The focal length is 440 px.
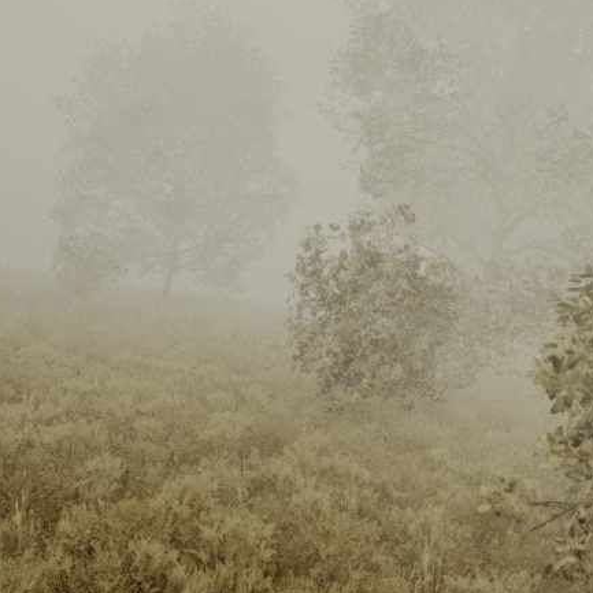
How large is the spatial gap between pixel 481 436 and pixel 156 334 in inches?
374

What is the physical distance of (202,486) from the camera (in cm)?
461

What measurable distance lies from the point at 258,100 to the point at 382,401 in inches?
715

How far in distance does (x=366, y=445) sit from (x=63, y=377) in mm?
5886

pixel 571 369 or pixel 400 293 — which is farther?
pixel 400 293

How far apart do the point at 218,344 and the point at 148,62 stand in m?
16.5

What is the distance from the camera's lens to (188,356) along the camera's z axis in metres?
11.7

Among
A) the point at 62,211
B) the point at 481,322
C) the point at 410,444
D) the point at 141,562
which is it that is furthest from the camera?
the point at 62,211

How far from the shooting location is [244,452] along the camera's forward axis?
20.9 ft

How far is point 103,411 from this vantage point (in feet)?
20.8

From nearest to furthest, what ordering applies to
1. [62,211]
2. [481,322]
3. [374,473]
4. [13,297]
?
[374,473] → [481,322] → [13,297] → [62,211]

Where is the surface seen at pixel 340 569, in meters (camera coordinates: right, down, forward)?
(0.42, 2.50, 3.89)

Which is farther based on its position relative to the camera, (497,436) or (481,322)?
(481,322)

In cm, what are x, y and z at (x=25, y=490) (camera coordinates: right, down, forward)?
(-260, 190, 446)

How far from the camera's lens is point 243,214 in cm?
2720

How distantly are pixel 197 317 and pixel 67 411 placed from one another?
491 inches

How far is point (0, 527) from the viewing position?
4070 millimetres

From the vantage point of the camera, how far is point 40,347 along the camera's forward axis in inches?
376

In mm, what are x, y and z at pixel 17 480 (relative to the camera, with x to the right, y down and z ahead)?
(-2642, 1771, 4417)

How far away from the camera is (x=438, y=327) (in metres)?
8.91

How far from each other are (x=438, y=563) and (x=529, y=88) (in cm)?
1773

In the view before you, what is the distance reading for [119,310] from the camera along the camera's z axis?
17981 millimetres

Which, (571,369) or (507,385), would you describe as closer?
(571,369)
